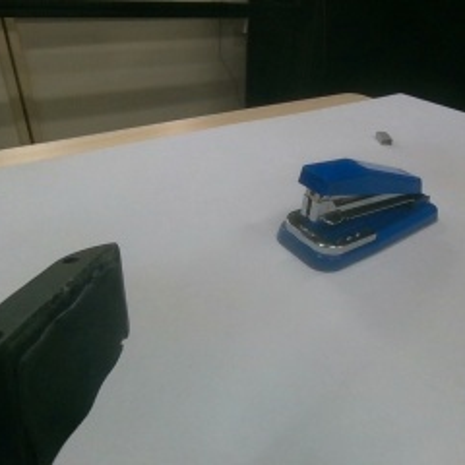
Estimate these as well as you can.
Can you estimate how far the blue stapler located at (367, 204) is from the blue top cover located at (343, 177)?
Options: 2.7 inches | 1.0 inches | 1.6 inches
1.6 inches
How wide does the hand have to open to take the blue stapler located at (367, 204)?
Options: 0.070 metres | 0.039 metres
0.070 metres
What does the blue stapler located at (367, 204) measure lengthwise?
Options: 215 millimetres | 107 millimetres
107 millimetres
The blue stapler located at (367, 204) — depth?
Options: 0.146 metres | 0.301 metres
0.301 metres
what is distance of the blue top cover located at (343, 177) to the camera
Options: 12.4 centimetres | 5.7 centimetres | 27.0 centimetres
27.0 centimetres
